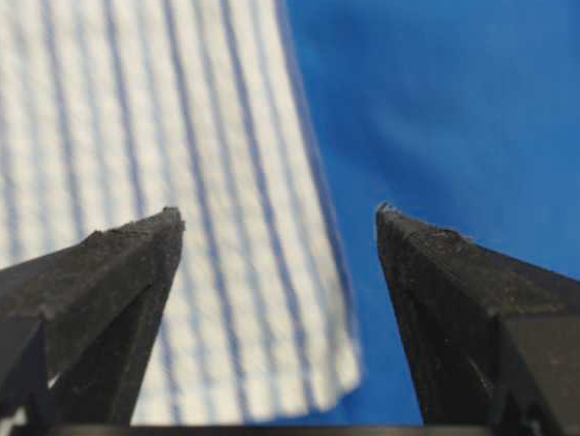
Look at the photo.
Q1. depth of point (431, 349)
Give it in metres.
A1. 0.127 metres

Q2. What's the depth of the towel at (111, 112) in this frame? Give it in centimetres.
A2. 28.8 centimetres

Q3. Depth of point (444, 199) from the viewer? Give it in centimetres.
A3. 28.8 centimetres

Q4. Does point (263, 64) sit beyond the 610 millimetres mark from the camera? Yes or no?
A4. no

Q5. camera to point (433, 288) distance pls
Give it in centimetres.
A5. 11.1 centimetres

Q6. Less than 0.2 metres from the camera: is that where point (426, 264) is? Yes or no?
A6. yes

